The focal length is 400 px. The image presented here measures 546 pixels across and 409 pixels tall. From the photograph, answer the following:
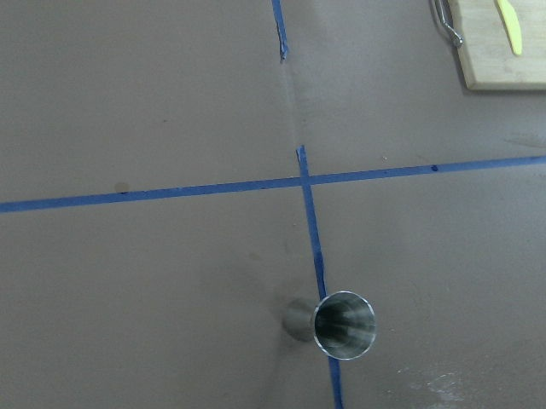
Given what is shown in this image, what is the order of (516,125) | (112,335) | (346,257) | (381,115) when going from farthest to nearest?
(516,125) → (381,115) → (346,257) → (112,335)

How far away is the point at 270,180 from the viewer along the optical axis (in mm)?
426

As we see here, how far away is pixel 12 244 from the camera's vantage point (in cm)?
36.6

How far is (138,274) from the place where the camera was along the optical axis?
379 millimetres

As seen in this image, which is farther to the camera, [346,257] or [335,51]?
[335,51]

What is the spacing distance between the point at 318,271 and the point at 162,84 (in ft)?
0.858

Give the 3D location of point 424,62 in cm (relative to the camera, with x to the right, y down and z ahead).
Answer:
(19.1, -18.2, 50.1)

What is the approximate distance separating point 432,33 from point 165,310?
0.469 meters

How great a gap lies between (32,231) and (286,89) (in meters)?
0.301

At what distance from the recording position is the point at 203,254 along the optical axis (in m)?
0.394

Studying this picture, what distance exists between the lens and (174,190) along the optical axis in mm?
405

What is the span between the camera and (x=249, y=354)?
14.90 inches

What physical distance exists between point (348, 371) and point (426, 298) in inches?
4.55

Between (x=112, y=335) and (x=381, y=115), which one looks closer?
(x=112, y=335)

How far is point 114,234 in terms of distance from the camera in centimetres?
38.4

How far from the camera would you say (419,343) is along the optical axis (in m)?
0.410

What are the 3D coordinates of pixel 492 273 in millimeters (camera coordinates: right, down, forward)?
(246, 75, 444)

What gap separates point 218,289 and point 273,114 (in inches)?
7.90

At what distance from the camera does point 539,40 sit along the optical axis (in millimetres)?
522

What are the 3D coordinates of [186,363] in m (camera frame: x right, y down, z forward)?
(-0.080, 0.145, 0.367)

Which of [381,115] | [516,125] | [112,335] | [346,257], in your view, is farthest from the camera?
[516,125]

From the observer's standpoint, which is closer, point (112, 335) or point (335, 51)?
point (112, 335)

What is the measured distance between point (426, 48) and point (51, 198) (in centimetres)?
47.0
